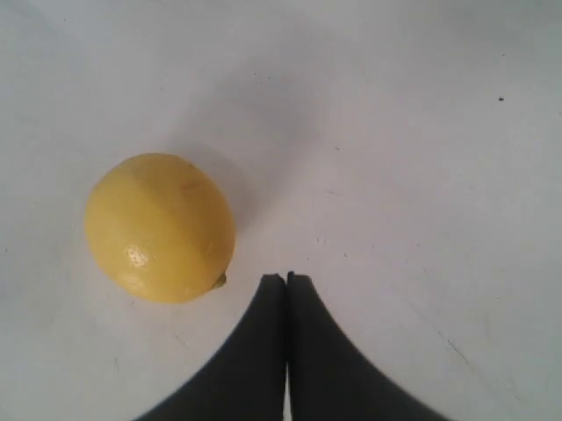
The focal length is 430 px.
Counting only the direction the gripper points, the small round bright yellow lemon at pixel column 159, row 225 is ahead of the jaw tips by 5 cm.
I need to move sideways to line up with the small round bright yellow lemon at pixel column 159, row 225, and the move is 5 cm to the left.
